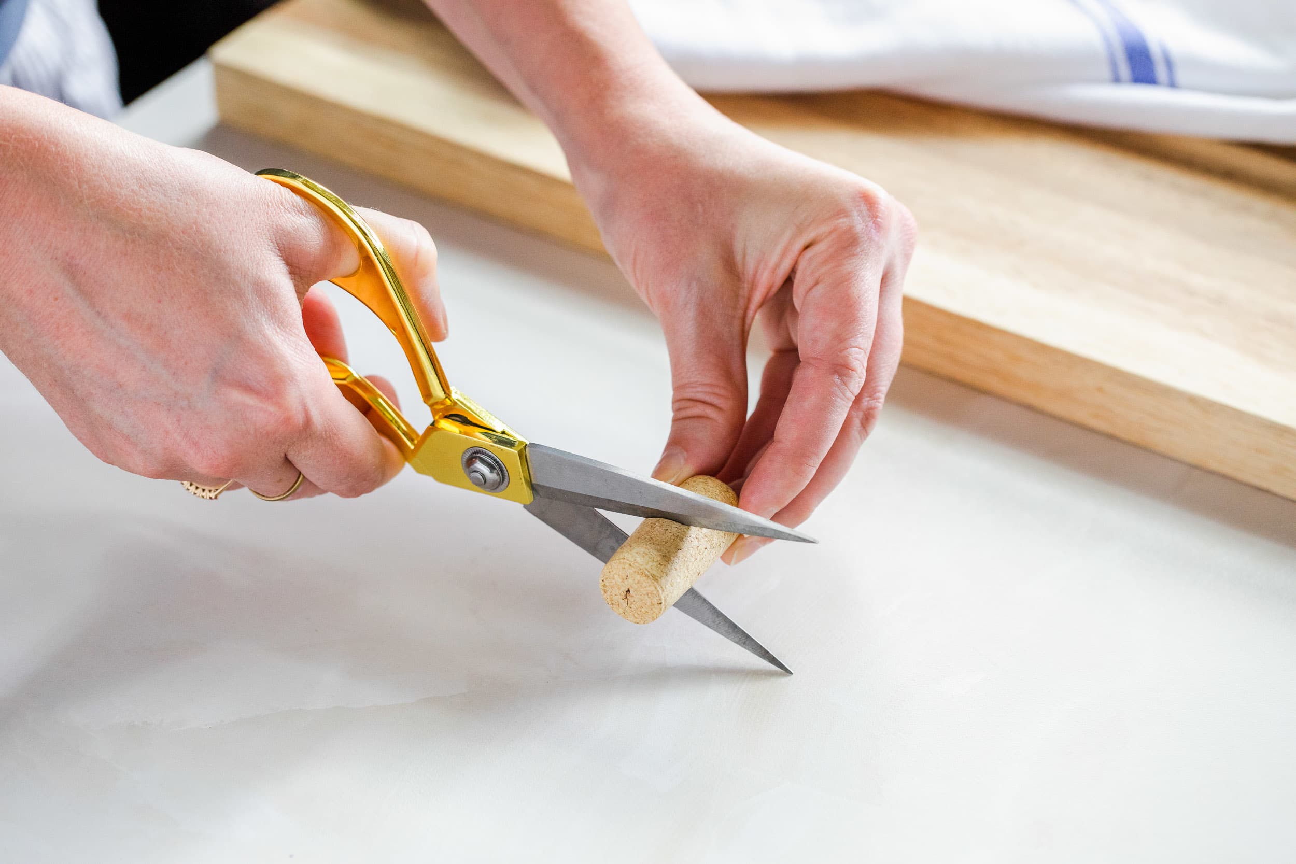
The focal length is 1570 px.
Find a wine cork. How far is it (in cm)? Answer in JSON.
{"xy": [664, 558], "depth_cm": 40.4}
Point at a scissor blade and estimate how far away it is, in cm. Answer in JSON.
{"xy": [641, 494], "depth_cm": 41.6}
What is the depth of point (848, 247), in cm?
45.1
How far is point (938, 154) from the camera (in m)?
0.600
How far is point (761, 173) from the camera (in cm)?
46.9
